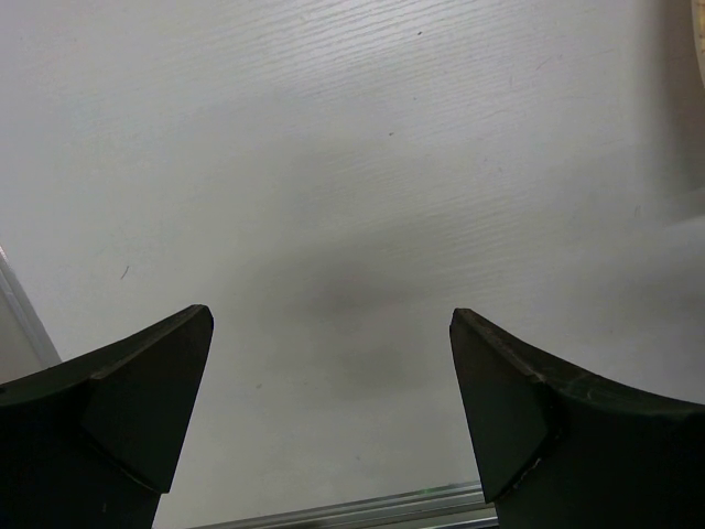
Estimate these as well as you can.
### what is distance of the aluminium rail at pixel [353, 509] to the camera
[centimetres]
38.4

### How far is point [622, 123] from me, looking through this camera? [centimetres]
26.9

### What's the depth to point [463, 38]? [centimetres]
25.9

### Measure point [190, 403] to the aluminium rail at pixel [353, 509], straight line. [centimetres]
31.1

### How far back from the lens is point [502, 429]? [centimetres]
10.0

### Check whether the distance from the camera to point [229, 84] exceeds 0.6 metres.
No.

